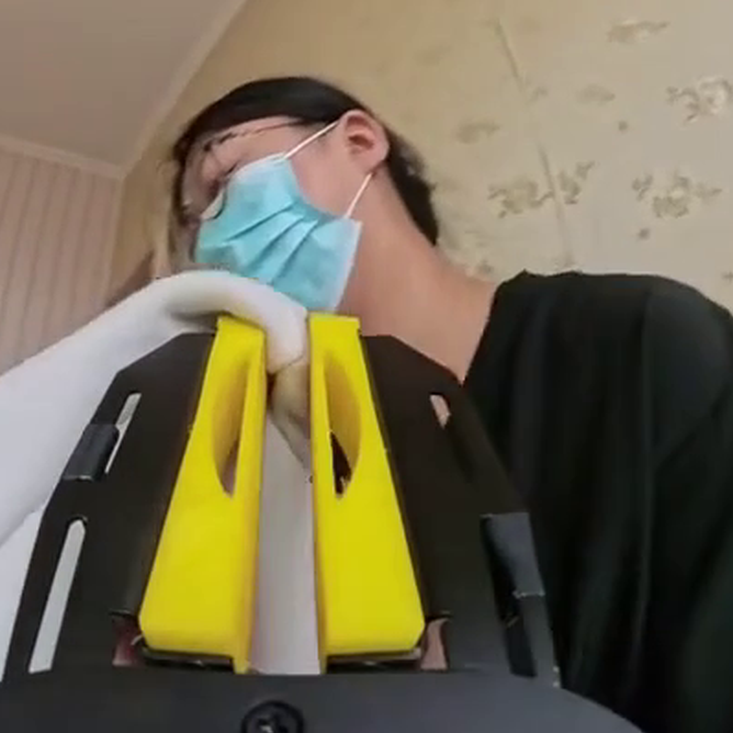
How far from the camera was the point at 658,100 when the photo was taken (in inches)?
24.88

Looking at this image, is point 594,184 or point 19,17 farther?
point 19,17

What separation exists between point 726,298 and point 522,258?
322 mm

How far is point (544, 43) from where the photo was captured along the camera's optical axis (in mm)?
775

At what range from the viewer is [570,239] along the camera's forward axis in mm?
734

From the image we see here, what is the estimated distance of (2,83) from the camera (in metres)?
2.063

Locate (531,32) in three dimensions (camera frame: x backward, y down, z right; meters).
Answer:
(-0.796, -0.590, 0.317)

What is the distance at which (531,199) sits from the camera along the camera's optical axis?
0.790 metres

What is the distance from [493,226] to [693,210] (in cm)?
33.3

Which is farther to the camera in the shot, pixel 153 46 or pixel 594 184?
pixel 153 46

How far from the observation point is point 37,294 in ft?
8.182

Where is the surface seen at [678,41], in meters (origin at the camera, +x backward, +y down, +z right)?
(-0.601, -0.462, 0.480)

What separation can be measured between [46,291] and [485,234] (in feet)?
8.569

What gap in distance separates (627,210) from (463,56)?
1.634ft

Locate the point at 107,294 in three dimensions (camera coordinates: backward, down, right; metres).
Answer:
(-2.710, -0.401, -1.484)

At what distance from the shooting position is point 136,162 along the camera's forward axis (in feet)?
8.936

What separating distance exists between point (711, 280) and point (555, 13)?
0.548 meters

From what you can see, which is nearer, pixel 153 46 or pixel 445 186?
pixel 445 186

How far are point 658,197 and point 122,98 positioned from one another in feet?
8.873

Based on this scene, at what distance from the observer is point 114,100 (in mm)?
2340

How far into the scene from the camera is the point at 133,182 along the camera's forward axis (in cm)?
268.4
